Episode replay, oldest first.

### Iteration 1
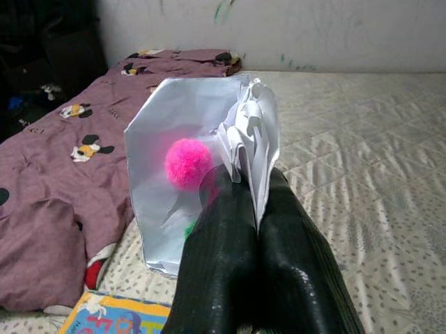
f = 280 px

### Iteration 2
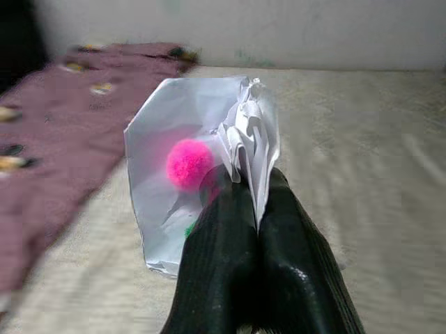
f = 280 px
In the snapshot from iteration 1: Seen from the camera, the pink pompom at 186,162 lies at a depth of 10.9 centimeters.
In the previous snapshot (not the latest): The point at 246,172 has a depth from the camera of 8.1 centimeters.

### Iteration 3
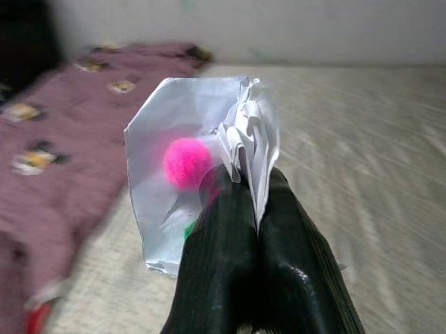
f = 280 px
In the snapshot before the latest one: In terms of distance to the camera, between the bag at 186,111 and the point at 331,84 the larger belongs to the point at 331,84.
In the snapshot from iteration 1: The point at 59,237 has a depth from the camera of 50.9 centimeters.
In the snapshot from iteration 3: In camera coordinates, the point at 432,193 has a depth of 60.0 centimeters.
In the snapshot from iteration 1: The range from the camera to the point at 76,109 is 107.8 centimeters.
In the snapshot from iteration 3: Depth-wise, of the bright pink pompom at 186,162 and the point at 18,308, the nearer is the bright pink pompom at 186,162.
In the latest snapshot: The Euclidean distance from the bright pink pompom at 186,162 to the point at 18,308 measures 46.9 centimeters.
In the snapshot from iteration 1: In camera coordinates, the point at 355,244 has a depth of 53.0 centimeters.
